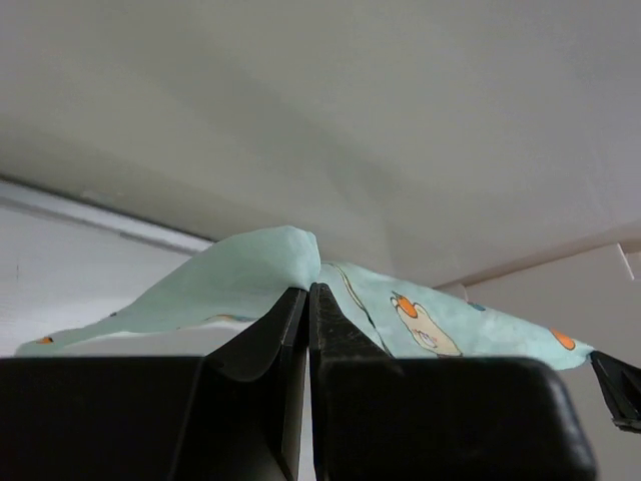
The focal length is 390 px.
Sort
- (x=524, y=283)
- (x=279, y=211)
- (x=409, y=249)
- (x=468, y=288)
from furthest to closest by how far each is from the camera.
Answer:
1. (x=468, y=288)
2. (x=524, y=283)
3. (x=409, y=249)
4. (x=279, y=211)

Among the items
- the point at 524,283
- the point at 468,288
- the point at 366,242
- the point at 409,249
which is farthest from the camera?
the point at 468,288

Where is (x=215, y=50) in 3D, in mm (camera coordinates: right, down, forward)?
(-83, -150, 299)

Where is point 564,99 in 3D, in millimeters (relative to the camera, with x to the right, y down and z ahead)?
(241, -146, 388)

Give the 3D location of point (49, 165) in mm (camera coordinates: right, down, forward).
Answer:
(-291, -85, 412)

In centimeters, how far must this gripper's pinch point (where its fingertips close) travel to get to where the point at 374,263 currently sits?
65.3

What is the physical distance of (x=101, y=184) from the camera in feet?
1.490

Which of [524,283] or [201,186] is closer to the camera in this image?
[201,186]

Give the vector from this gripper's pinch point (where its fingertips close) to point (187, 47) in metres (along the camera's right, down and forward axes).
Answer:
(-0.097, -0.167, 0.145)

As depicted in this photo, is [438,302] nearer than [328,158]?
Yes

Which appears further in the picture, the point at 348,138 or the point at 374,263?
the point at 374,263

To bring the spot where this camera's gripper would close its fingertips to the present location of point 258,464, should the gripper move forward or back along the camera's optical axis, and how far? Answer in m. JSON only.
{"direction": "back", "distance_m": 0.091}

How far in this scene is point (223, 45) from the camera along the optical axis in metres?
0.295

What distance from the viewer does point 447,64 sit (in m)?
0.331

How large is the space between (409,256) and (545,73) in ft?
1.507

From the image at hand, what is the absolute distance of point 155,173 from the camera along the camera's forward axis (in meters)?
0.443

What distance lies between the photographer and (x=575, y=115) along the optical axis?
1.352 ft

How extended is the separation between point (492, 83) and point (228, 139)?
0.847 ft

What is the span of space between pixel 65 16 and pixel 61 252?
26.5 cm

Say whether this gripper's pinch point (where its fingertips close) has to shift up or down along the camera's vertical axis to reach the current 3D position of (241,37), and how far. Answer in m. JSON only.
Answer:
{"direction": "up", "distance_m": 0.172}

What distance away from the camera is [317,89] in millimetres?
346

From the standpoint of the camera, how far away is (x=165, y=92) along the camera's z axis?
333 mm

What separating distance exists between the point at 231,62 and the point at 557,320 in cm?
82.8

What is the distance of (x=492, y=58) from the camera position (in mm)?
329

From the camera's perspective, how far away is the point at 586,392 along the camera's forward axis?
0.764 metres

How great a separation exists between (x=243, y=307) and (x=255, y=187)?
0.333 metres

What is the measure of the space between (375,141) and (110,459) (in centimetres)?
42.0
